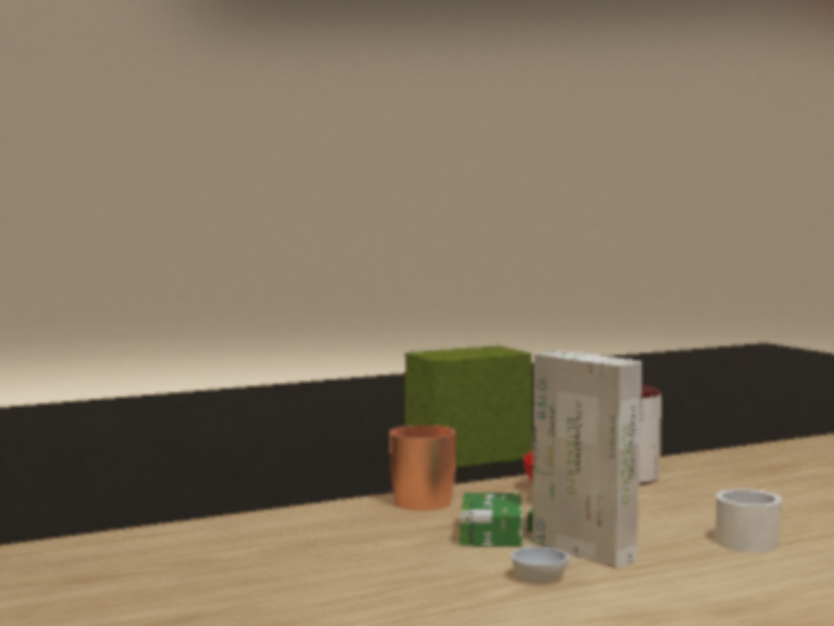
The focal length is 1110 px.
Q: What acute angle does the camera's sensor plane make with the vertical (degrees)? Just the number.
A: 6
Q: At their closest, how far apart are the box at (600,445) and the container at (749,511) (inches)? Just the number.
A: 4.0
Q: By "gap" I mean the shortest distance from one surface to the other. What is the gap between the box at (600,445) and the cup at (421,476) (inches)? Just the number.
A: 5.7
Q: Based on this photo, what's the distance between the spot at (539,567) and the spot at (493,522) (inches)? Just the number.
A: 4.7
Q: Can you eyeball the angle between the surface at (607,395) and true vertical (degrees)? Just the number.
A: 0
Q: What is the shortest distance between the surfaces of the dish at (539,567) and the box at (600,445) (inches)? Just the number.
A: 1.7
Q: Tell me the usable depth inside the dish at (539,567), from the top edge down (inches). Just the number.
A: 0.6
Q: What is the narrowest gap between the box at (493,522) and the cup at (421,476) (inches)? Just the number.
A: 1.9
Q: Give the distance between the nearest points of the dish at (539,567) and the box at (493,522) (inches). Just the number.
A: 2.4
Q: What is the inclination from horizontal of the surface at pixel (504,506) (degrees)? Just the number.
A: 1
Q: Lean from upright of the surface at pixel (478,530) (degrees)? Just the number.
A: 0
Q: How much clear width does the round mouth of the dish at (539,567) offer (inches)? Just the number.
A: 1.8
